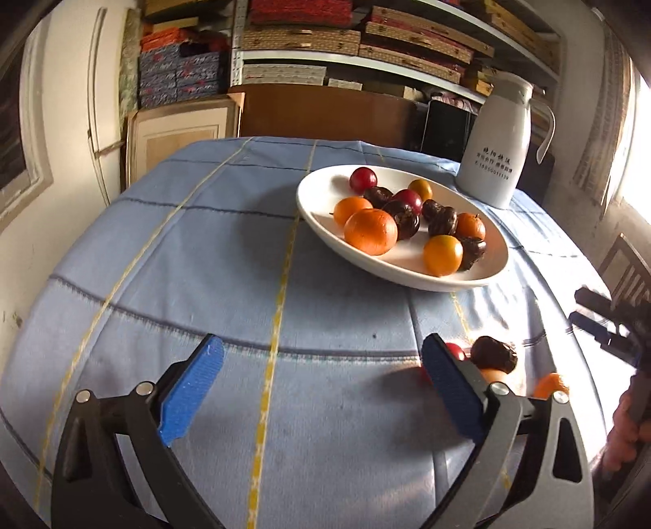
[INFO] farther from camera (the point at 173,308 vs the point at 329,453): the point at 173,308
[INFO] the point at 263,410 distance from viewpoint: 13 cm
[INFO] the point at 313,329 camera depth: 18 cm
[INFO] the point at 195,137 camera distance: 95 cm
